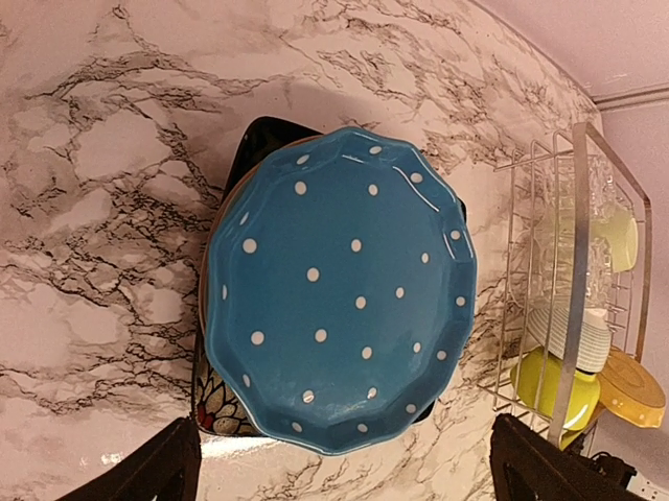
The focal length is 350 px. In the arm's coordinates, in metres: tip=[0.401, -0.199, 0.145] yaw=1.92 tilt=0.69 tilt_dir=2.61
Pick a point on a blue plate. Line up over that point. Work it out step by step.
Blue plate: pixel (342, 260)
Spot straight below the gripper: (247, 362)
Offset right in the image ≈ 0.060 m
Offset up in the image ≈ 0.051 m
Image right, in the arm's axes = (cos(yaw), sin(yaw)) = (cos(1.92), sin(1.92)) = (-0.342, 0.940)
Image up, in the arm's axes = (-sin(yaw), cos(yaw)) = (-0.940, -0.342)
Move = offset right × image right + offset up × image up = 0.060 × (-0.342, 0.940) + 0.051 × (-0.940, -0.342) = (-0.068, 0.039) m
Goal = tip + move = (0.401, -0.199) + (-0.068, 0.039) = (0.333, -0.160) m
Distance to move = √((-0.068)² + 0.039²) = 0.078 m
Lined up to begin with (within 0.02 m)? 0.078 ≥ 0.02, so no
